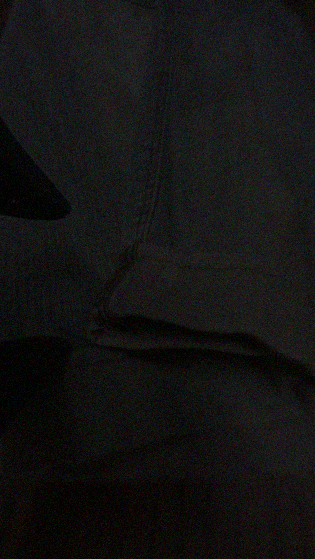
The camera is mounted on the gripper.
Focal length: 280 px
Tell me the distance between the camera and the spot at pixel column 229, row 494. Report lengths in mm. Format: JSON {"answer_mm": 94}
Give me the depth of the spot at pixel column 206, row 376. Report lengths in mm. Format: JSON {"answer_mm": 111}
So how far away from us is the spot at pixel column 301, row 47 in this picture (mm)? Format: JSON {"answer_mm": 233}
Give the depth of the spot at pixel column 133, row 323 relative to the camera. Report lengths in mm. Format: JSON {"answer_mm": 121}
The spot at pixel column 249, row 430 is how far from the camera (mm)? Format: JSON {"answer_mm": 102}
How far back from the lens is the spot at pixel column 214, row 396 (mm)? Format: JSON {"answer_mm": 108}
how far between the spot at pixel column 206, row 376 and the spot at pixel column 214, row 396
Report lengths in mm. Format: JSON {"answer_mm": 8}
